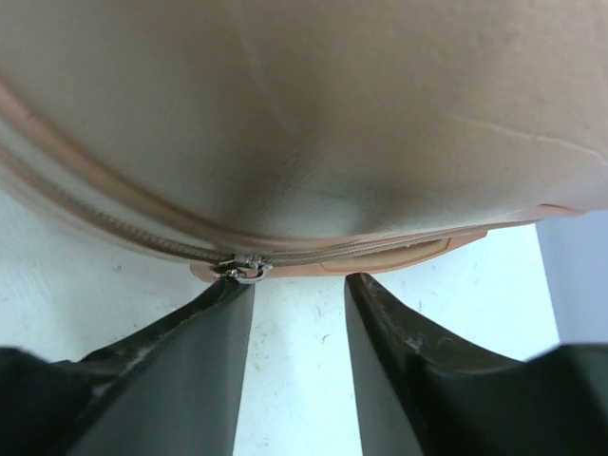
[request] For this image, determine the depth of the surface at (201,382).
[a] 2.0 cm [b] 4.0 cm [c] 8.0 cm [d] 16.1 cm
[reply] c
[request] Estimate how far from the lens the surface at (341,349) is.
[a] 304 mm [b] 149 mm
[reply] a
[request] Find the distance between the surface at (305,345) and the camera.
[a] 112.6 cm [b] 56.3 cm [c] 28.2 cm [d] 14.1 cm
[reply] c
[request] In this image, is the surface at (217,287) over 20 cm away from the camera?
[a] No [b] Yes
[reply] a
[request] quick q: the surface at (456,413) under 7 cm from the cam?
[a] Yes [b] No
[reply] a
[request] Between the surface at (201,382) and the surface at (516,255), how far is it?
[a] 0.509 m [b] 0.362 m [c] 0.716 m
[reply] a
